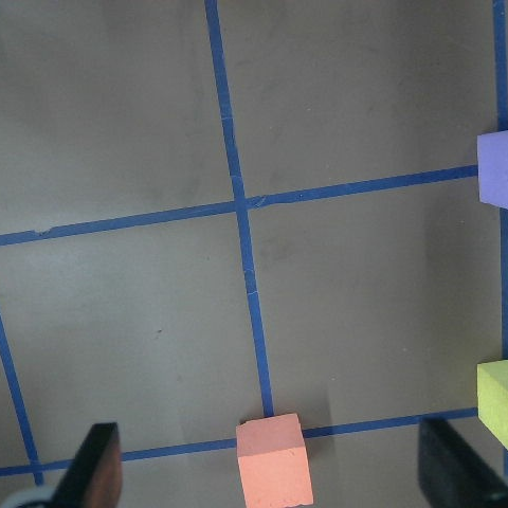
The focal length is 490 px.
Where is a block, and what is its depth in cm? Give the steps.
Pixel: (271, 445)
Edge pixels: (239, 467), (307, 458)
Size in pixels = sqrt((307 - 239)^2 + (467 - 458)^2) = 69 px
Physical size: about 6.1 cm
Depth = focal length * physical size / size in pixels = 490 * 6.1 / 69 = 43.3 cm
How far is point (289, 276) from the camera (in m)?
0.460
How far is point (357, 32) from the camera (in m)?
0.412
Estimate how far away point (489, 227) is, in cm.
44.8
